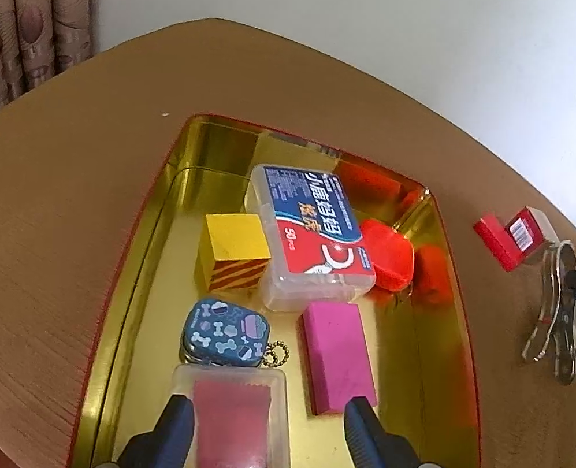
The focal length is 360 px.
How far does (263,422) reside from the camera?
0.144 meters

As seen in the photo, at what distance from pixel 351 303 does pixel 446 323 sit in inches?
2.39

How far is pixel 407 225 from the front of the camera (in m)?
0.264

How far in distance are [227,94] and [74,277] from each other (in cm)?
24.8

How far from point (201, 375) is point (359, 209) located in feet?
0.567

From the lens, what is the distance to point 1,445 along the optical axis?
11.2 cm

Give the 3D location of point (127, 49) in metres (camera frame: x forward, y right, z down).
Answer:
(0.384, -0.198, -0.251)

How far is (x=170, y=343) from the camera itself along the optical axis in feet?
0.574

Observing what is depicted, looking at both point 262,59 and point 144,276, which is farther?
point 262,59

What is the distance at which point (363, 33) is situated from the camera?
49.3 centimetres

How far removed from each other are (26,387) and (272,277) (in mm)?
147

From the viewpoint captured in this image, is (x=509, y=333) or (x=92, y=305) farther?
(x=509, y=333)

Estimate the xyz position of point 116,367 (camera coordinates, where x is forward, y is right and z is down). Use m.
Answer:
(0.149, -0.084, 0.062)

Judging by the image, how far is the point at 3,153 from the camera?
0.751 feet

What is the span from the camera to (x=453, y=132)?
18.90 inches

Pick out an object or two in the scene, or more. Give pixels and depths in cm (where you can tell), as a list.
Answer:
- pink block [338, 357]: 18.0 cm
- gold tray [124, 348]
- clear case [237, 451]

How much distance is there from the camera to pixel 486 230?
1.064ft

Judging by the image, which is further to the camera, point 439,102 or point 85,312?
point 439,102
